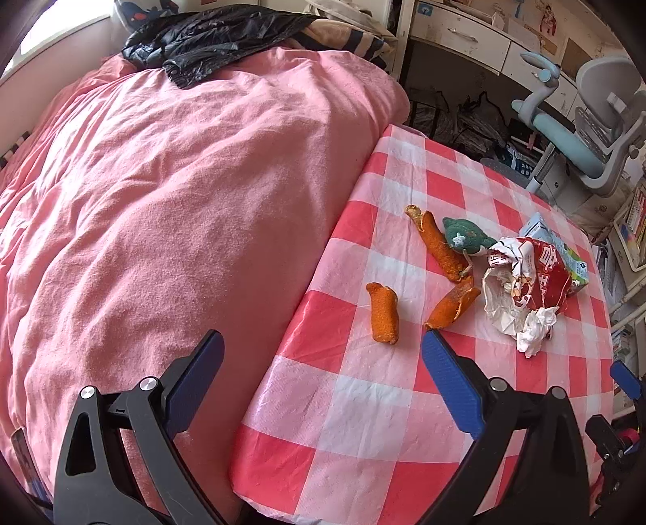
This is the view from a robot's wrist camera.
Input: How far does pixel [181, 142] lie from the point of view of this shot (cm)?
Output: 20.2 centimeters.
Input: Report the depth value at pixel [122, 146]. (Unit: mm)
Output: 204 millimeters.
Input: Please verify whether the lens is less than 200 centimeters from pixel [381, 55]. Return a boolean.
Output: True
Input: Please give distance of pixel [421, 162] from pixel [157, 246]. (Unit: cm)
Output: 33.2 centimeters.
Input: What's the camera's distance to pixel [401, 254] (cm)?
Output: 22.4 centimeters.
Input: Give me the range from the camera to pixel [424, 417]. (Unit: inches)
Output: 5.7 inches.
